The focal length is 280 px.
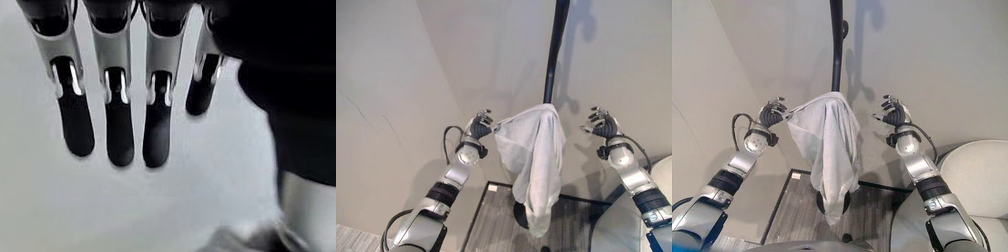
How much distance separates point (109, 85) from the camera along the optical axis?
0.142 metres

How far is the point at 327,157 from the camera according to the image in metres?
0.130

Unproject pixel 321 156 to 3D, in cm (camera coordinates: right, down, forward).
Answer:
(6.6, 1.4, 13.1)

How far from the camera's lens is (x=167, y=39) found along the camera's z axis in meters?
0.132

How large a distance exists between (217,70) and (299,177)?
0.070 m

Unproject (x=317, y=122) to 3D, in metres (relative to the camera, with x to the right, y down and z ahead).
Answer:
(0.050, -0.001, 0.103)

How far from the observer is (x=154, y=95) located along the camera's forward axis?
0.501 ft

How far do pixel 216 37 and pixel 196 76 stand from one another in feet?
0.261

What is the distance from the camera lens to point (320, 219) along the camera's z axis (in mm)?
173

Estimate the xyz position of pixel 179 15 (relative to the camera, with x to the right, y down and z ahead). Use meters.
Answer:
(0.004, -0.045, 0.120)

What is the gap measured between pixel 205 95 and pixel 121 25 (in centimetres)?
7.7

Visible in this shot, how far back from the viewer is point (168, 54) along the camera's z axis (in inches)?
5.50

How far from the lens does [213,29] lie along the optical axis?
0.078 metres

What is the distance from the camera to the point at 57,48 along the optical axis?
0.113 metres

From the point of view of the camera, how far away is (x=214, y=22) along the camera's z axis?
0.076 m
